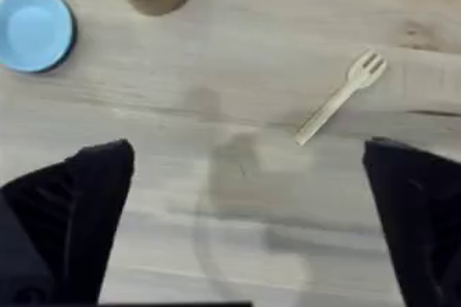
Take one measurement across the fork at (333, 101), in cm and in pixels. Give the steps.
Real size ~ 11.4 cm
Edge pixels: (295, 140), (381, 54)
Size in pixels = sqrt((381 - 295)**2 + (140 - 54)**2) = 122 px
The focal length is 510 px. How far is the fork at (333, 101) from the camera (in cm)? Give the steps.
Depth = focal length * real size / size in pixels = 510 * 11.4 / 122 = 47.7 cm
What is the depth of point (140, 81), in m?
0.476
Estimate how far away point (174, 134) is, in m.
0.474
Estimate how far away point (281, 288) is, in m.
0.469
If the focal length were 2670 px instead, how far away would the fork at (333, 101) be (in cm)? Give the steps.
Depth = focal length * real size / size in pixels = 2670 * 11.4 / 122 = 249.5 cm
